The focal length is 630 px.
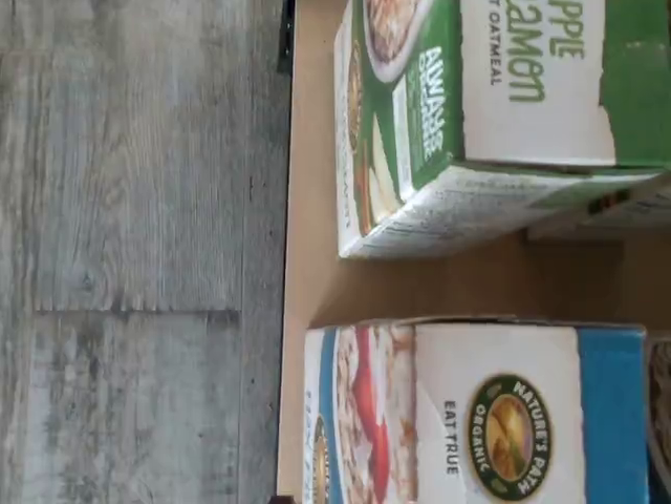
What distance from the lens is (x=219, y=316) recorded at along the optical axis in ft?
1.397

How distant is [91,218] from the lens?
424mm

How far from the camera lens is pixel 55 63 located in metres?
0.436

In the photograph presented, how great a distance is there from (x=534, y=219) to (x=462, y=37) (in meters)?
0.098

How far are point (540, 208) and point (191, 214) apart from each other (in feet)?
0.915

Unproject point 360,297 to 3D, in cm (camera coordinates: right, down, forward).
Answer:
(0.9, 1.9, 35.6)

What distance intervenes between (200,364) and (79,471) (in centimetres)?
9.8

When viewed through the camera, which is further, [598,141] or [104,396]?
[104,396]

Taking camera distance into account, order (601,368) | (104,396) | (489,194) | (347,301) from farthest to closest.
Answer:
(104,396) → (347,301) → (489,194) → (601,368)

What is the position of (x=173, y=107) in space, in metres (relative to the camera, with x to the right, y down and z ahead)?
(-0.119, -0.108, 0.441)

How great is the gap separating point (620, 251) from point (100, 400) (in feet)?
1.102

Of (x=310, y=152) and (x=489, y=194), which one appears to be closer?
(x=489, y=194)

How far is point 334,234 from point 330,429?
0.138 metres

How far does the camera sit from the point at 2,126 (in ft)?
1.400

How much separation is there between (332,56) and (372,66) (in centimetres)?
13.7

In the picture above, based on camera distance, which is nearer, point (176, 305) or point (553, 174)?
point (553, 174)

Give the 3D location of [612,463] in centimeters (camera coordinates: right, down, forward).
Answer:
(6.6, 4.9, 15.6)

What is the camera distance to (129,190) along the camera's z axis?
430mm

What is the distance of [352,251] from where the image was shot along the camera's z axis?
1.077 feet

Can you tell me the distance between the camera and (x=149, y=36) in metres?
0.446

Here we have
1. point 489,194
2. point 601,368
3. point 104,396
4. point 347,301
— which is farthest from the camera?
point 104,396

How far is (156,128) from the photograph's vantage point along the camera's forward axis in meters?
0.438

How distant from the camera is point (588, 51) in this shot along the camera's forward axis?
0.170 m
